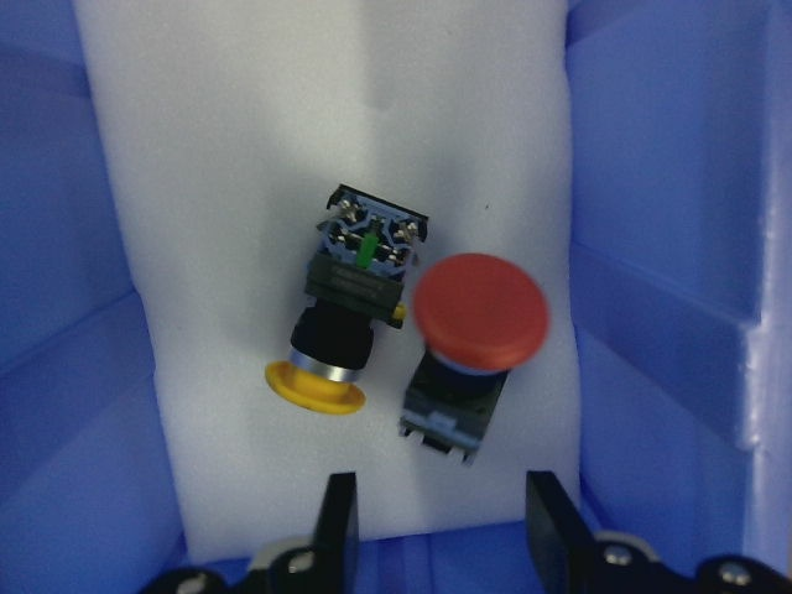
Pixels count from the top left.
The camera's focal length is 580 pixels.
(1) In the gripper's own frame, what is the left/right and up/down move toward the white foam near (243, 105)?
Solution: left by 2.8 inches and up by 4.8 inches
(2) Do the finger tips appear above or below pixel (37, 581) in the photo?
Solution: above
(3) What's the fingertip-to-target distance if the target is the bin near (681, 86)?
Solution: approximately 5.1 inches
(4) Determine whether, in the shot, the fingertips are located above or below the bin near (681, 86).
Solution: below
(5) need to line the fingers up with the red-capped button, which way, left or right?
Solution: right
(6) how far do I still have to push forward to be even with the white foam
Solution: approximately 2.7 inches
